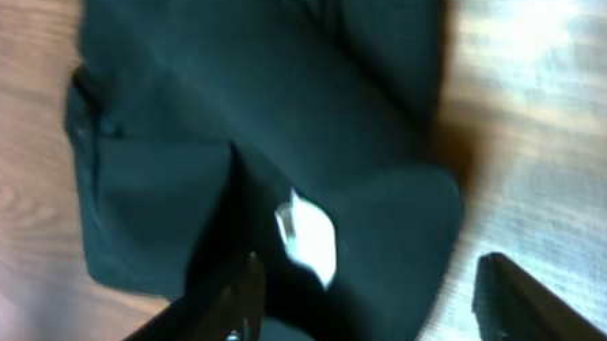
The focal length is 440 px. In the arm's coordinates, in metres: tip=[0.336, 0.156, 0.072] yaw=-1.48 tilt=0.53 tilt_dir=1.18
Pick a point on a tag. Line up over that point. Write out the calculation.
Tag: at (307, 235)
Going straight down, the gripper lands at: (458, 181)
Gap right in the picture ≈ -0.060 m
Gap up in the picture ≈ -0.031 m
Picture right, in the arm's axes = (cos(yaw), sin(yaw)) = (cos(-1.48), sin(-1.48)) = (0.091, -0.996)
Picture up, in the arm's axes = (-sin(yaw), cos(yaw)) = (0.996, 0.091)
Move = gap right × picture right + gap up × picture up = -0.060 × (0.091, -0.996) + (-0.031) × (0.996, 0.091) = (-0.036, 0.057) m
Target = tip + move = (0.336, 0.156) + (-0.036, 0.057) = (0.300, 0.213) m
Distance to move = √((-0.036)² + 0.057²) = 0.067 m
Lined up before the move (within 0.02 m)? 0.067 ≥ 0.02, so no
